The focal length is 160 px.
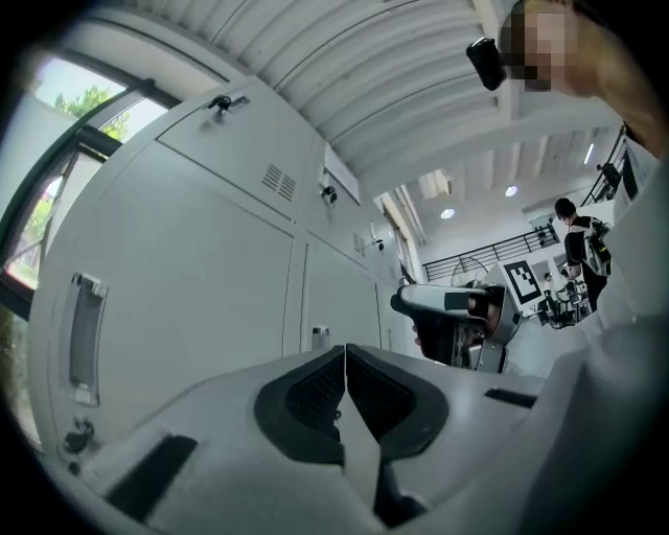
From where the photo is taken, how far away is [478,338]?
15.0 cm

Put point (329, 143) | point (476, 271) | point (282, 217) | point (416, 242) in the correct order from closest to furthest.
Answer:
point (282, 217) → point (329, 143) → point (476, 271) → point (416, 242)

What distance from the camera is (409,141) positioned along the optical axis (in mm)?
1277

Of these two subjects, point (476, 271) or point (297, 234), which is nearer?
point (297, 234)

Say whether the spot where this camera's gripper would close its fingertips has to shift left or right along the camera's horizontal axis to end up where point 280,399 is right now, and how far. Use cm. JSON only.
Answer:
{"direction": "left", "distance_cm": 3.0}

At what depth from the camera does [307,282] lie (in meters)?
0.261

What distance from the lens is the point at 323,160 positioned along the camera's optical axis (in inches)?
17.53

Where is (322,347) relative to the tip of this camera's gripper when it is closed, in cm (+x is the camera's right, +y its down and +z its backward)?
(-3.6, 7.7, -13.4)

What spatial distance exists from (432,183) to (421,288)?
18.040 ft

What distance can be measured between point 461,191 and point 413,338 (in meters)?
5.675

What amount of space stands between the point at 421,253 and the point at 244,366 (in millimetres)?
6849

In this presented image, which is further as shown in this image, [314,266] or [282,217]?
[314,266]

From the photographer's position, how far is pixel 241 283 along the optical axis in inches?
6.78

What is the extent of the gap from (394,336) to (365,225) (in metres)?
0.413

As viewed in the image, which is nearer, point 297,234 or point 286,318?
point 286,318

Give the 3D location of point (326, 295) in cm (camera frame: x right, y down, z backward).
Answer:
(-2.3, 5.0, -29.1)

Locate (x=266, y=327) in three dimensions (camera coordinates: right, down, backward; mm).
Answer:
(-92, 74, -181)

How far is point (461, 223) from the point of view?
5136 millimetres

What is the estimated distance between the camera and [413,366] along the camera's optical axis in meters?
0.069

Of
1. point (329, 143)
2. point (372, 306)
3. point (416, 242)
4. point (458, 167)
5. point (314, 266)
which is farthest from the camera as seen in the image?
point (416, 242)

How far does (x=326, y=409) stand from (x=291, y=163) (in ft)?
1.345

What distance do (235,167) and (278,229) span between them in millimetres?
122

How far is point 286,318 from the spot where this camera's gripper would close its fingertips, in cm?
13.0

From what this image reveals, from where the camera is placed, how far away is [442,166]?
4.117 feet

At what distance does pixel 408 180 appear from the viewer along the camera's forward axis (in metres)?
1.461

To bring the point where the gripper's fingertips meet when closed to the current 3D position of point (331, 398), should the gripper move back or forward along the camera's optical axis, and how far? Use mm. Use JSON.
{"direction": "back", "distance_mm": 32}

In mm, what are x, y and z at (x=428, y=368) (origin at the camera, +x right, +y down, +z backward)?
(44, 50, -65)
